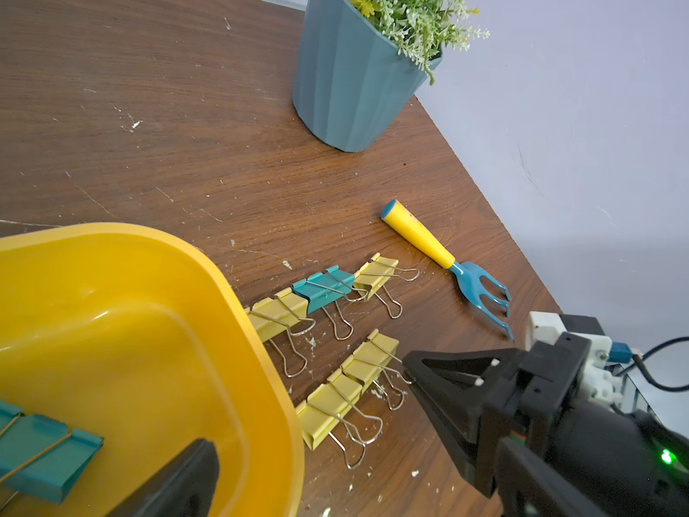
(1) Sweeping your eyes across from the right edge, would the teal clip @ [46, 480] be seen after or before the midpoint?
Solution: after
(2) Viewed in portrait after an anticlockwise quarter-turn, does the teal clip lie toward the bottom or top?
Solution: bottom
